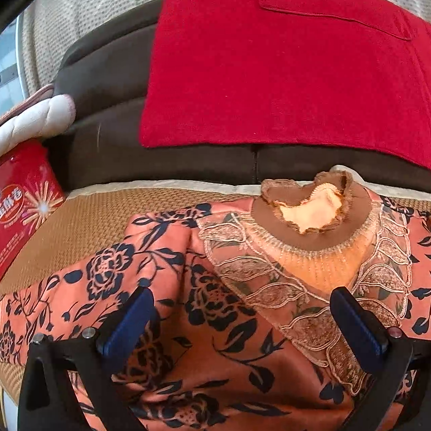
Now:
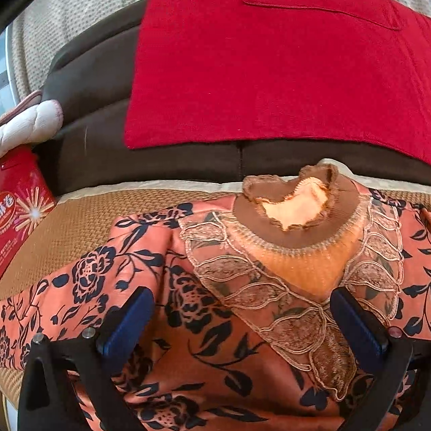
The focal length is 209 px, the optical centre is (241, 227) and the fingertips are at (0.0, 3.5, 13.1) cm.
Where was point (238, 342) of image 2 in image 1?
[264, 338]
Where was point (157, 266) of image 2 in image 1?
[178, 265]
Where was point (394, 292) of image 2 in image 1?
[404, 294]
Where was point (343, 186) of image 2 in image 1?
[356, 193]
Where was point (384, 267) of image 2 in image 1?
[394, 270]
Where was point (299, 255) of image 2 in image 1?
[316, 257]
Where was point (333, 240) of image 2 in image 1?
[348, 244]
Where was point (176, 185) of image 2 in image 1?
[191, 186]
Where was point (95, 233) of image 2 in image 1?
[110, 229]
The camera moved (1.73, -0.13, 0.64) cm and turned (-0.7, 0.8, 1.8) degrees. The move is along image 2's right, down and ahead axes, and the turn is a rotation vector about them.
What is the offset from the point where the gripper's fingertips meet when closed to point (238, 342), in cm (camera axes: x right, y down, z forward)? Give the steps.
In image 1: (264, 338)
Lens distortion: too large to triangulate
Depth by eye ≈ 12.9 cm
Right of the camera ≈ -0.2 cm
Down from the camera ≈ 7.9 cm
From the fingertips = (right, down, depth) − fingertips = (-0.2, 7.9, 12.9) − (0.0, 3.5, 13.1) = (-0.2, 4.4, -0.2) cm
Between the fingers? no
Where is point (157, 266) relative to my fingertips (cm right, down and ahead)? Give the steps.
In image 1: (178, 265)
Lens distortion: too large to triangulate
Depth by eye ≈ 17.5 cm
Right of the camera ≈ -7.6 cm
Down from the camera ≈ 3.5 cm
From the fingertips = (right, down, depth) − fingertips = (-7.6, 3.5, 17.5) − (0.0, 3.5, 13.1) = (-7.6, 0.0, 4.4) cm
Between the fingers? no
